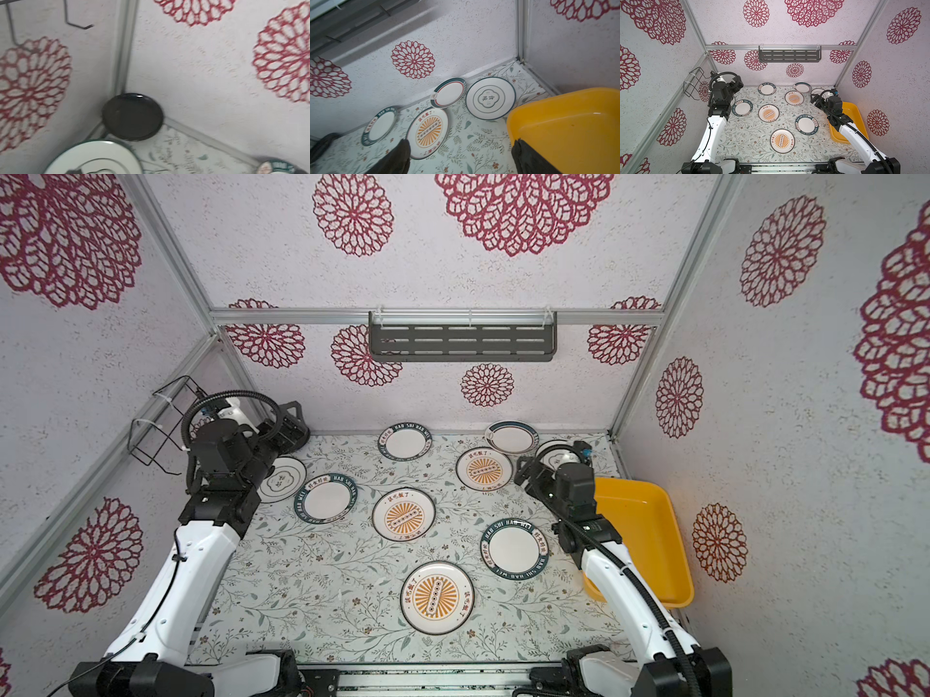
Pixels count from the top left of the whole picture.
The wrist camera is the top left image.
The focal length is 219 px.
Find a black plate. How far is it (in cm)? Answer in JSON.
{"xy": [132, 117], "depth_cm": 53.0}
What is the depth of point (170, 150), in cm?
50.0
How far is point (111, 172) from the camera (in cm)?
41.6
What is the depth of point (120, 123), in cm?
50.4
